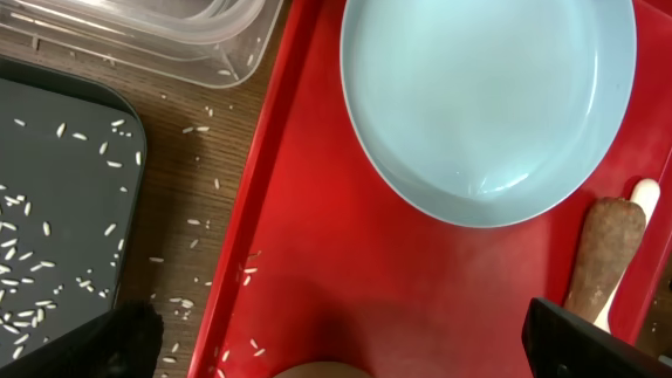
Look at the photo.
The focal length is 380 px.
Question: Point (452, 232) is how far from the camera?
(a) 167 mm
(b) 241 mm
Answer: b

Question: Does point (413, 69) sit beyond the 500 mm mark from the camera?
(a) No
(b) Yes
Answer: a

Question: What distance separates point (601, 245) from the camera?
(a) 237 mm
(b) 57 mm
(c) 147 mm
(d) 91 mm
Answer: a

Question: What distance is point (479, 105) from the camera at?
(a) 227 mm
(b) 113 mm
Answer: a

